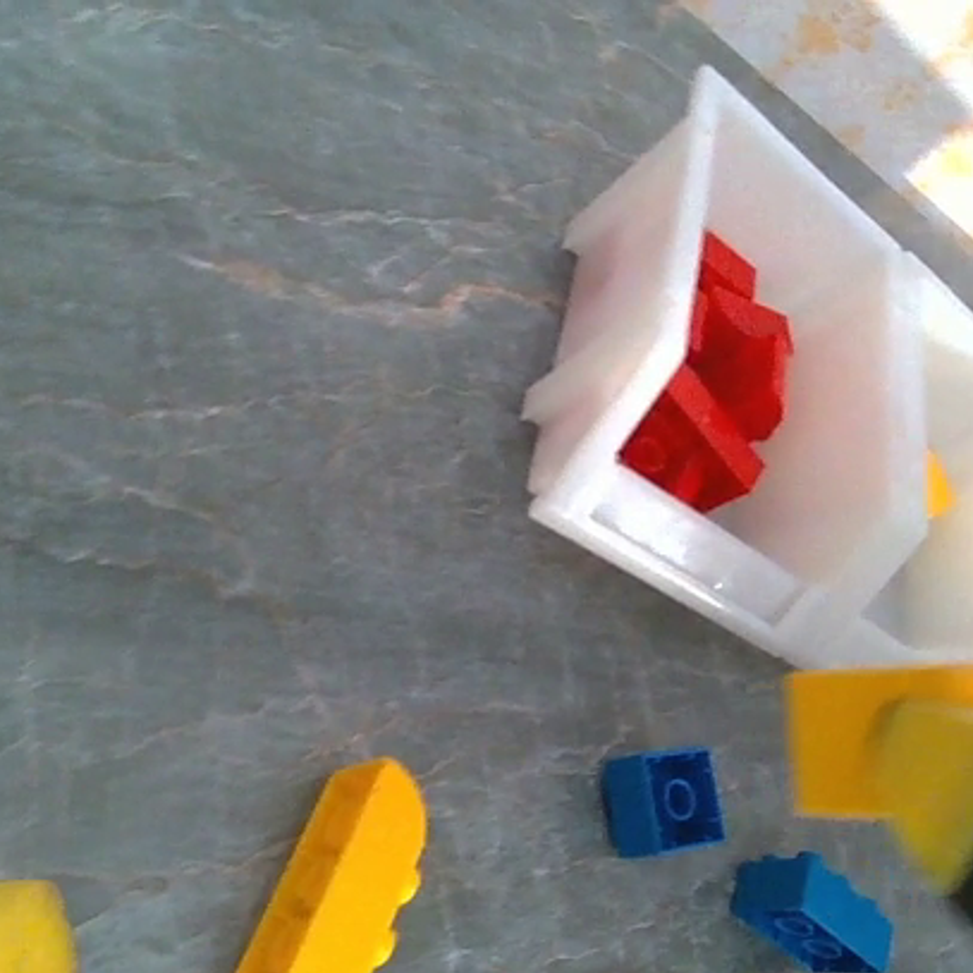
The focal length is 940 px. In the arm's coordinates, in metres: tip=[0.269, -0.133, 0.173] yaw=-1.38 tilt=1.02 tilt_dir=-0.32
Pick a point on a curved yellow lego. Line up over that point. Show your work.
Curved yellow lego: at (335, 885)
Where the gripper would land: (89, 945)
Offset right in the image ≈ 0.045 m
Offset up in the image ≈ 0.014 m
Image right, in the arm's axes = (cos(yaw), sin(yaw)) = (cos(-1.38), sin(-1.38)) = (0.190, -0.982)
Image up, in the arm's axes = (-sin(yaw), cos(yaw)) = (0.982, 0.190)
Move = offset right * image right + offset up * image up = 0.045 * (0.190, -0.982) + 0.014 * (0.982, 0.190) = (0.022, -0.042) m
Goal = tip + move = (0.269, -0.133) + (0.022, -0.042) = (0.291, -0.175) m
Length of the move = sqrt(0.022^2 + (-0.042)^2) = 0.047 m
Lined up already (within 0.02 m)? 0.047 >= 0.02, so no
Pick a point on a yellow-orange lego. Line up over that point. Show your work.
Yellow-orange lego: at (852, 730)
Where the gripper would land: (89, 945)
Offset right in the image ≈ 0.126 m
Offset up in the image ≈ 0.044 m
Image right, in the arm's axes = (cos(yaw), sin(yaw)) = (cos(-1.38), sin(-1.38)) = (0.190, -0.982)
Image up, in the arm's axes = (-sin(yaw), cos(yaw)) = (0.982, 0.190)
Move = offset right * image right + offset up * image up = 0.126 * (0.190, -0.982) + 0.044 * (0.982, 0.190) = (0.067, -0.115) m
Goal = tip + move = (0.269, -0.133) + (0.067, -0.115) = (0.336, -0.248) m
Length of the move = sqrt(0.067^2 + (-0.115)^2) = 0.133 m
Lined up already (within 0.02 m)? 0.133 >= 0.02, so no
